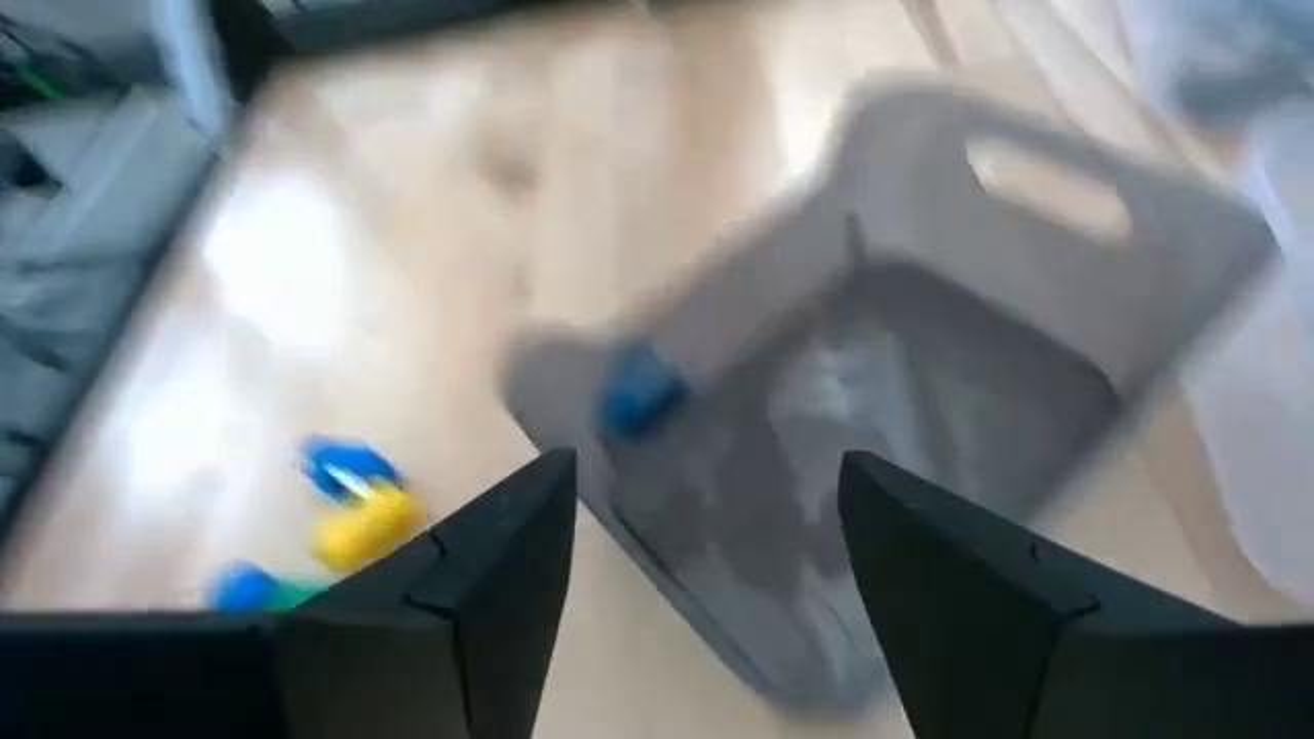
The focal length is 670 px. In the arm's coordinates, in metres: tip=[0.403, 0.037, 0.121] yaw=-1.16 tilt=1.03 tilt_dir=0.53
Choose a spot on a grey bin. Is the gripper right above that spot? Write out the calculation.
Grey bin: at (918, 327)
Going straight down, the gripper lands at: (773, 678)
Offset right in the image ≈ 0.075 m
Offset up in the image ≈ 0.137 m
Image right, in the arm's axes = (cos(yaw), sin(yaw)) = (cos(-1.16), sin(-1.16)) = (0.399, -0.917)
Image up, in the arm's axes = (-sin(yaw), cos(yaw)) = (0.917, 0.399)
Move = offset right * image right + offset up * image up = 0.075 * (0.399, -0.917) + 0.137 * (0.917, 0.399) = (0.156, -0.014) m
Goal = tip + move = (0.403, 0.037) + (0.156, -0.014) = (0.559, 0.023) m
Length of the move = sqrt(0.156^2 + (-0.014)^2) = 0.157 m
Lined up (within 0.02 m)? 0.157 >= 0.02, so no
